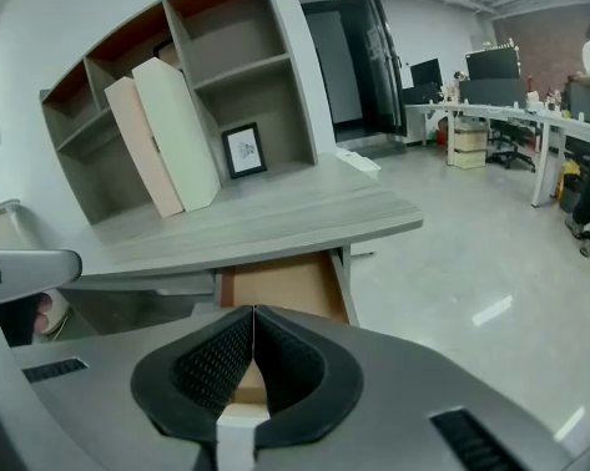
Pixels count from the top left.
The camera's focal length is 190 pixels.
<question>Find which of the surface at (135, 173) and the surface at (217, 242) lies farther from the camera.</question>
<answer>The surface at (135, 173).</answer>
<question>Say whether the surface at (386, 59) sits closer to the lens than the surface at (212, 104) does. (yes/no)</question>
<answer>No.</answer>
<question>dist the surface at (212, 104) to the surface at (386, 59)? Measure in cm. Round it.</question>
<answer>Around 286 centimeters.</answer>
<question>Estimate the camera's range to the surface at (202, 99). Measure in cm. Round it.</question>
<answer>Around 37 centimeters.</answer>
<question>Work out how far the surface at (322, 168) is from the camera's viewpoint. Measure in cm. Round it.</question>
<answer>Around 42 centimeters.</answer>
